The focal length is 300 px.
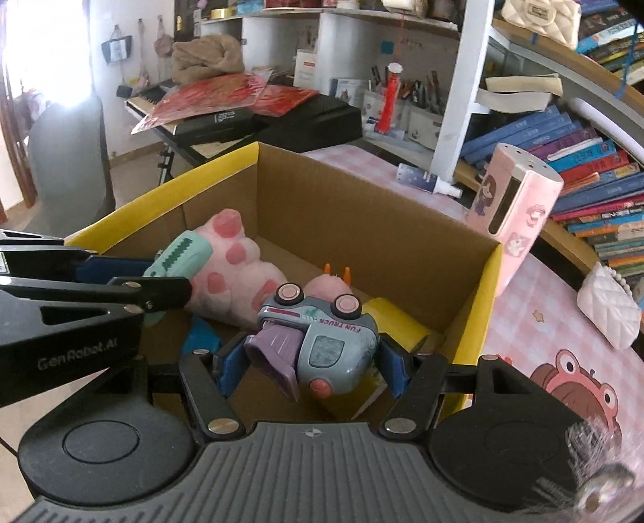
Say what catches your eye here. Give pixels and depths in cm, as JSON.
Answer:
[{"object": "toy truck", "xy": [322, 342], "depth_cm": 11.4}]

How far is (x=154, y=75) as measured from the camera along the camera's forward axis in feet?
5.80

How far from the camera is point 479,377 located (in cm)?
7.0

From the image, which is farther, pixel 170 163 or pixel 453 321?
pixel 170 163

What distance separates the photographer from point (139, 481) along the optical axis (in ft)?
0.12

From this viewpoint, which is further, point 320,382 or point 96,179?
point 96,179

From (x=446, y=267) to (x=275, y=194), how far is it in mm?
173

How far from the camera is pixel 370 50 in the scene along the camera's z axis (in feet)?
2.25

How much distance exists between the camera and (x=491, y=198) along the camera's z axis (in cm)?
24.9

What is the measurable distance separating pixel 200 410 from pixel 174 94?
924 mm

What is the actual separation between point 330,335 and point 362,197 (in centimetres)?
15.1

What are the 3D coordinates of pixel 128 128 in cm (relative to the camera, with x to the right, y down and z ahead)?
(-145.9, -110.5, 189.2)

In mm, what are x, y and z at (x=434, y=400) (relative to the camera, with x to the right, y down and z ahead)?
(30, 33, 64)

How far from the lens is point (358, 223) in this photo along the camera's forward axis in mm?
251

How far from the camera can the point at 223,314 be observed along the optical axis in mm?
214

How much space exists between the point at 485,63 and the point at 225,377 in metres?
0.57

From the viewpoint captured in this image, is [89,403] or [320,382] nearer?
[89,403]

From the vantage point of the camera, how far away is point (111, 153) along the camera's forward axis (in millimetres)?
1930
